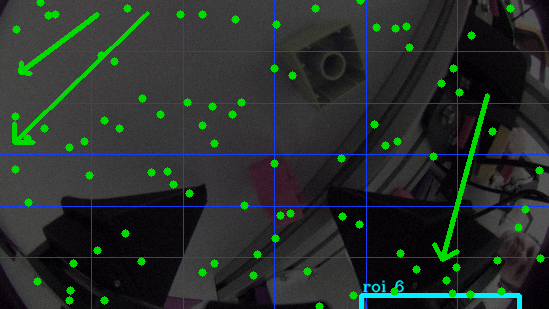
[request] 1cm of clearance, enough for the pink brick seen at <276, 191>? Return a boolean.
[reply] False
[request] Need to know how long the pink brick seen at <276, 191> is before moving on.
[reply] Approximately 4.3cm.
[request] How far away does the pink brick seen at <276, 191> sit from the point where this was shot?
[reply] Approximately 9.9cm.
